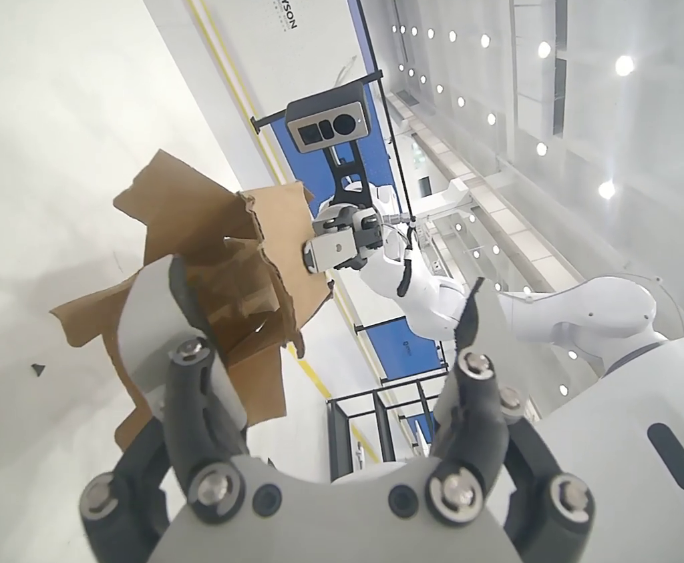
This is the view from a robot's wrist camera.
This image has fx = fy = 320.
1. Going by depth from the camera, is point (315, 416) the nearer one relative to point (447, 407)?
No
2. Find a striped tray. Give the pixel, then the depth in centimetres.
No striped tray in view
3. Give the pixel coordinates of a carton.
(232, 265)
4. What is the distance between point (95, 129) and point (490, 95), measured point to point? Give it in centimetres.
691.2 cm
